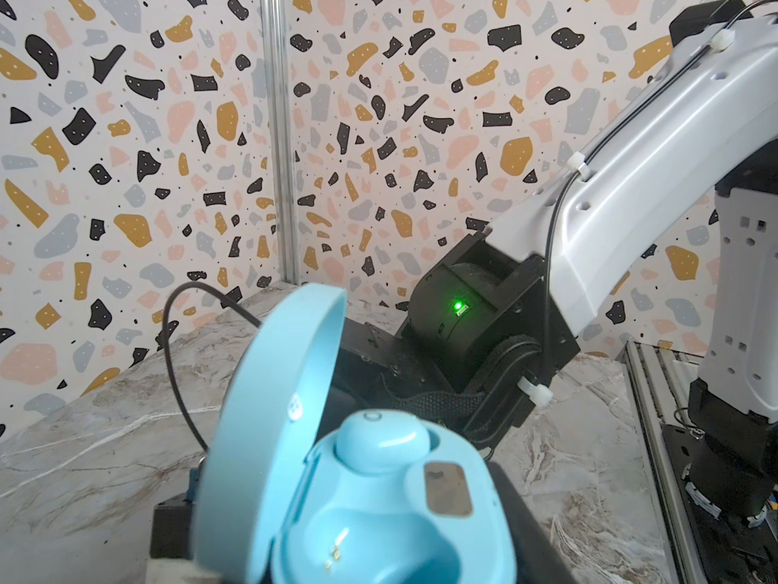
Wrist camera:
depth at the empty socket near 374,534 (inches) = 2.7
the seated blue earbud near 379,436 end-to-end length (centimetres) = 2.1
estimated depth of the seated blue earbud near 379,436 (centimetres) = 8.2
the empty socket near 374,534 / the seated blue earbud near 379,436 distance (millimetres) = 17
